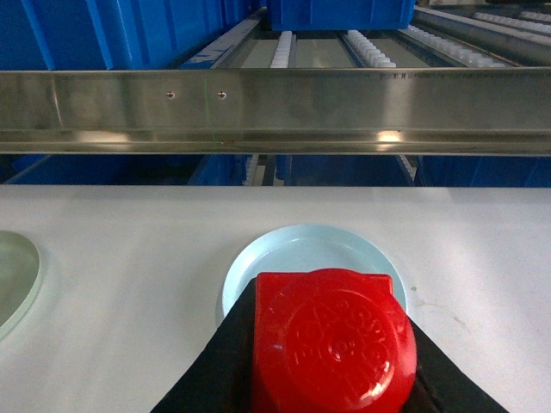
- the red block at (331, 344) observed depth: 6.2 centimeters
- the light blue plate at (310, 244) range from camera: 41.5 centimeters
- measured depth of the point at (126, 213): 47.0 centimeters
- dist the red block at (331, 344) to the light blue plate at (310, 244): 35.3 centimeters
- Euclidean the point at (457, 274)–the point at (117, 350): 36.6 centimeters
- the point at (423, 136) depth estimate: 40.4 centimeters
